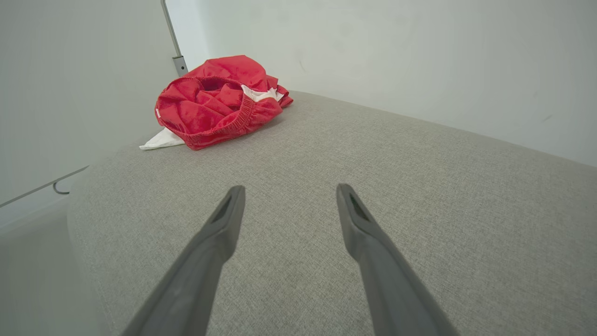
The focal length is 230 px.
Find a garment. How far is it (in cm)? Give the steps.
Position in the image: (222, 101)
Edges: (171, 131), (266, 74)
Apparent span = √((266 - 171)² + (131 - 74)²) = 111 px
Physical span ≈ 17.4 cm
Distance from the camera = focal length × physical span / apparent span = 230 × 17.4 / 111 = 36.1 cm
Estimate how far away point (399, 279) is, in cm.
6.5
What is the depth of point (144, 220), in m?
0.26
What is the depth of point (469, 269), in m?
0.16
